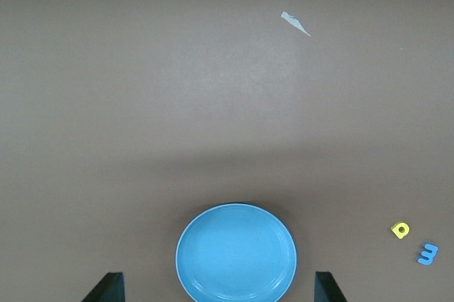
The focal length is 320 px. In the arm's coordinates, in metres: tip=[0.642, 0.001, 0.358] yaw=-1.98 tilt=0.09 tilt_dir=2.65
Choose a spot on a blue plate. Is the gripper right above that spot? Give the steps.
Blue plate: at (235, 255)
Spot straight below the gripper: (236, 154)
Gap right in the image ≈ -0.005 m
Gap up in the image ≈ -0.171 m
Image right, in the arm's axes = (cos(yaw), sin(yaw)) = (cos(-1.98), sin(-1.98)) = (-0.398, -0.917)
Image up, in the arm's axes = (-sin(yaw), cos(yaw)) = (0.917, -0.398)
Move = gap right × image right + gap up × image up = -0.005 × (-0.398, -0.917) + (-0.171) × (0.917, -0.398) = (-0.155, 0.073) m
Goal = tip + move = (0.642, 0.001) + (-0.155, 0.073) = (0.487, 0.074) m
Length of the move = √((-0.155)² + 0.073²) = 0.171 m
Lined up (within 0.02 m)? 0.171 ≥ 0.02, so no
